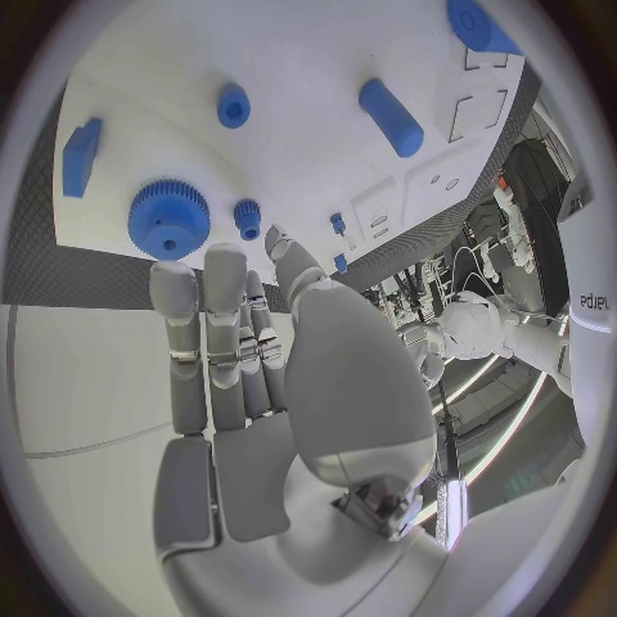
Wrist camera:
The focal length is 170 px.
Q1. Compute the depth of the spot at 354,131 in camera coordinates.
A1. It's 94 mm away.

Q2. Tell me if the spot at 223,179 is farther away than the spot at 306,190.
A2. No

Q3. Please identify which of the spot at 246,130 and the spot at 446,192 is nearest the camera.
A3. The spot at 246,130 is in front.

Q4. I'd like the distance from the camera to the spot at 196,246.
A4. Estimated at 123 mm.

